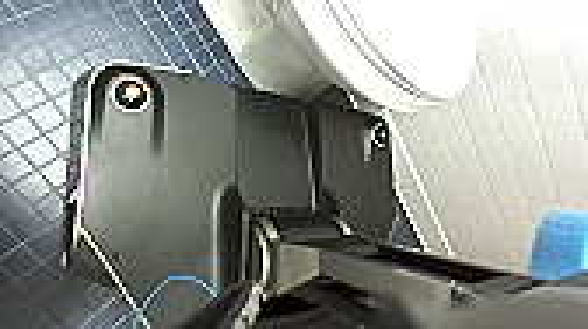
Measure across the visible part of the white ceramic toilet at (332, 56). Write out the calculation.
True span ≈ 56.0 cm
Opposite edges: (236, 56), (474, 56)
Apparent span = 474 − 236 = 238 px
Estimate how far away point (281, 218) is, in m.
0.523
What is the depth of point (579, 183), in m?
0.746
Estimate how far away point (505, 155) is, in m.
0.837
